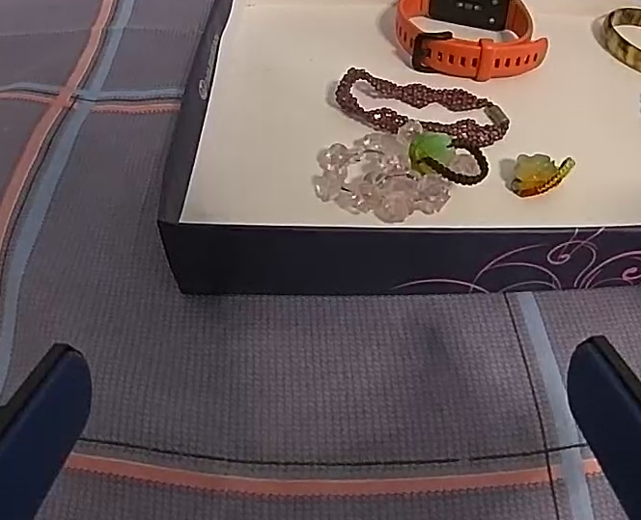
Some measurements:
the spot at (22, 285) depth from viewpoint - 17.7 cm
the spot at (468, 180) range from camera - 18.7 cm
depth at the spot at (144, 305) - 17.5 cm
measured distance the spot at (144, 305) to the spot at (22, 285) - 4.4 cm
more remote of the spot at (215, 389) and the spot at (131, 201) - the spot at (131, 201)
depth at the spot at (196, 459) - 14.6 cm
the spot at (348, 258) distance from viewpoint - 16.3 cm
